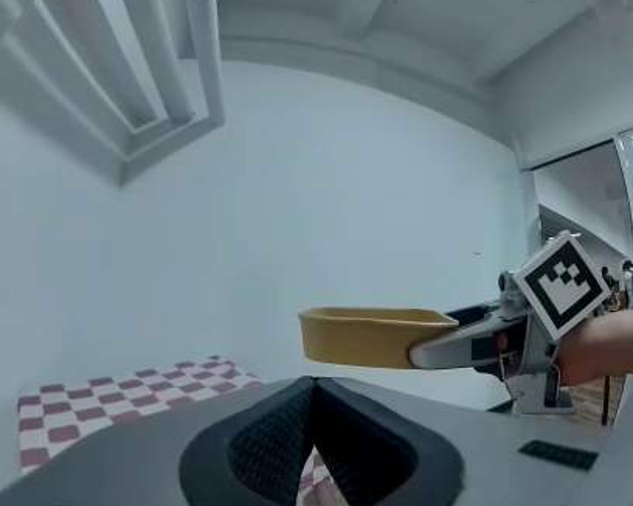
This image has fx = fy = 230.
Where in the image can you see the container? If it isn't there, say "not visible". <376, 334>
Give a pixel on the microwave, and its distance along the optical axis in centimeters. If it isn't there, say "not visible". not visible
